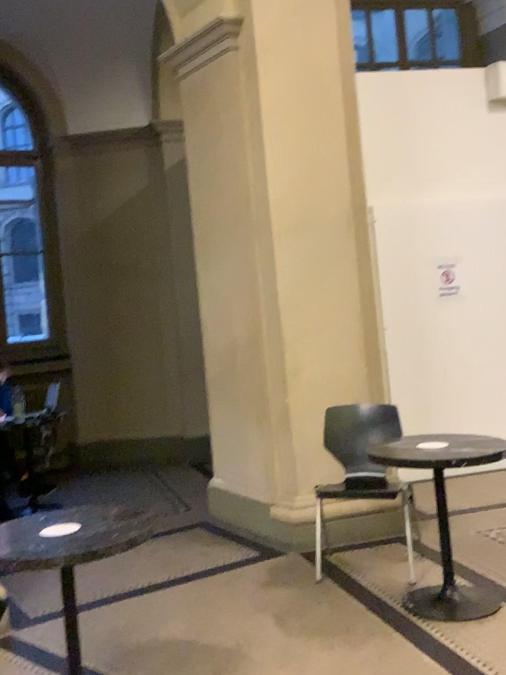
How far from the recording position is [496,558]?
4.43 meters

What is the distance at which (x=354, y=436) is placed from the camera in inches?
183

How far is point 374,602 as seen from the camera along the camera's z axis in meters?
3.95

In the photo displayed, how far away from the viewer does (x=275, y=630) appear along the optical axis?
3.73 metres

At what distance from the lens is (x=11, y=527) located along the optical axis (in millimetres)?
2935

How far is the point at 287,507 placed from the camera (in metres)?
4.89

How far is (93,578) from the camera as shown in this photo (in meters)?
4.52

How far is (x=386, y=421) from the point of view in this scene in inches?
184

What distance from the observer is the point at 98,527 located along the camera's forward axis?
9.53ft
